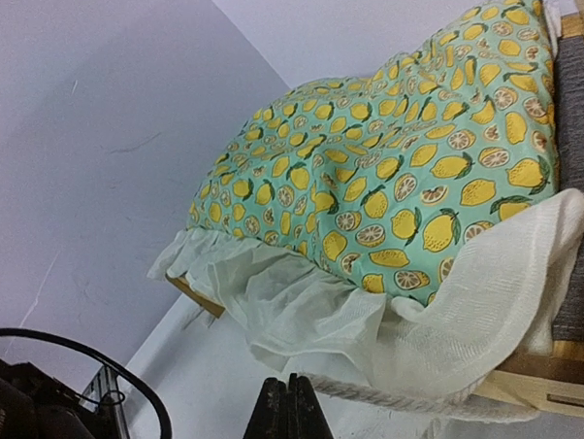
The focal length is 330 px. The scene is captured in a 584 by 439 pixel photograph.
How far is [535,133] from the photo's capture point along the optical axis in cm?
15.6

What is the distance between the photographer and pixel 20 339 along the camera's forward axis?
474 millimetres

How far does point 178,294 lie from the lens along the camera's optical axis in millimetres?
659

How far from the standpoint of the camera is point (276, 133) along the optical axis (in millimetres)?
436

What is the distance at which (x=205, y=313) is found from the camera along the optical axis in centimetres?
52.1

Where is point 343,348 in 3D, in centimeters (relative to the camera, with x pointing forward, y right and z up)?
(14.1, 2.3, -5.8)

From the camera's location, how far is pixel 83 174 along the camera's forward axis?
552 mm

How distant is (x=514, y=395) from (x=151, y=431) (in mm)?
452

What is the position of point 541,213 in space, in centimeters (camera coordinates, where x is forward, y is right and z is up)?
(9.5, 8.8, 0.2)

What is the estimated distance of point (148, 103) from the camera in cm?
62.0

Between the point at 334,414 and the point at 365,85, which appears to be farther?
the point at 365,85

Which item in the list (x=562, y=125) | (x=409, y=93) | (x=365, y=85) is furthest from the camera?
(x=365, y=85)

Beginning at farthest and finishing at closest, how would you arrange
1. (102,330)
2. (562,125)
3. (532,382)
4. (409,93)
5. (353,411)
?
(102,330) > (409,93) > (353,411) > (562,125) > (532,382)

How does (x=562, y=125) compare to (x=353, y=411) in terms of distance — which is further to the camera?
(x=353, y=411)

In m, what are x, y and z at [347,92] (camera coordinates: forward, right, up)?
(0.437, 0.078, 0.176)

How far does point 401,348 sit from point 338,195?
151 millimetres

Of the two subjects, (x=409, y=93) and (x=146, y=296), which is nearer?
(x=409, y=93)

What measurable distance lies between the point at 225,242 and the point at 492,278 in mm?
300

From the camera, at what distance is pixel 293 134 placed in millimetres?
414

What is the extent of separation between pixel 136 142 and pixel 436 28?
1.931 feet

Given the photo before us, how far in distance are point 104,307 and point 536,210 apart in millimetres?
684

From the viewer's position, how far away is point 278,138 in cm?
43.1

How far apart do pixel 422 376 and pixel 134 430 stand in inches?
19.04
